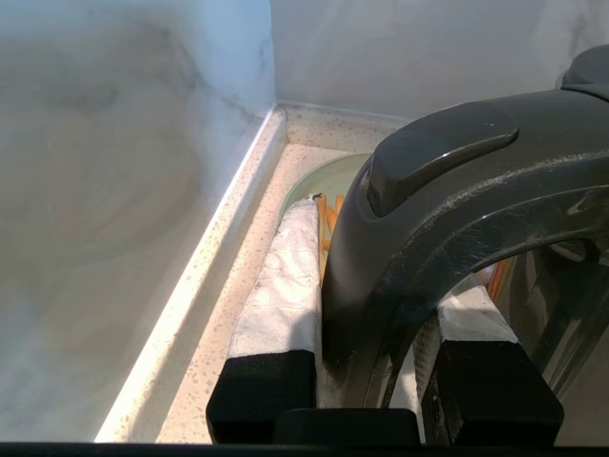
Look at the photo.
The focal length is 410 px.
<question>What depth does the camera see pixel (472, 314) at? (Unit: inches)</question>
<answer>The camera is 3.6 in from pixel (472, 314).</answer>
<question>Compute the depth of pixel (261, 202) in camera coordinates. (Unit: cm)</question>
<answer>Looks like 41.3 cm.</answer>
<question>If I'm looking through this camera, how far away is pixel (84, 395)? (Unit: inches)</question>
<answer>I'd estimate 8.5 in.</answer>
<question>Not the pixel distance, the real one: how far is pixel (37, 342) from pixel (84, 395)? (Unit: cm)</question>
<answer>Somewhere around 4.9 cm.</answer>
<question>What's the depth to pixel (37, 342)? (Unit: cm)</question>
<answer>About 18.5 cm from the camera.</answer>
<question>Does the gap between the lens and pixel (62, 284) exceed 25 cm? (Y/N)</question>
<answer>N</answer>
